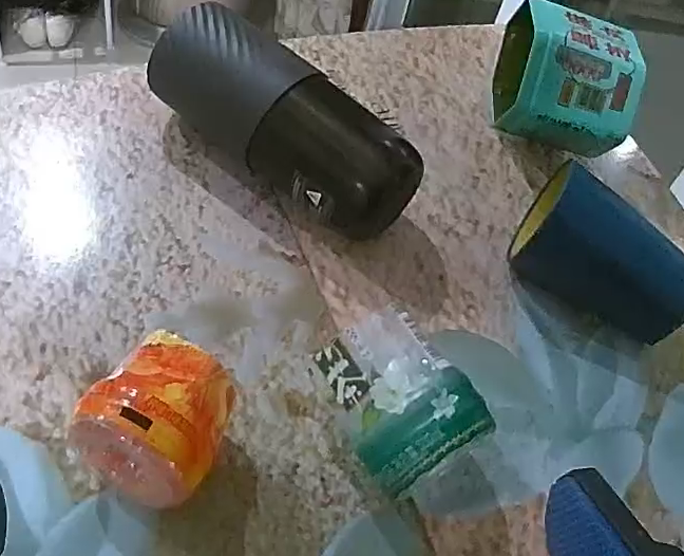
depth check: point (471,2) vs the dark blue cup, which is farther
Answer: point (471,2)
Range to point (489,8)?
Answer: ~179.6 centimeters
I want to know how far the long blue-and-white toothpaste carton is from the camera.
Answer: not found
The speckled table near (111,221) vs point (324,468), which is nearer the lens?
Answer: point (324,468)
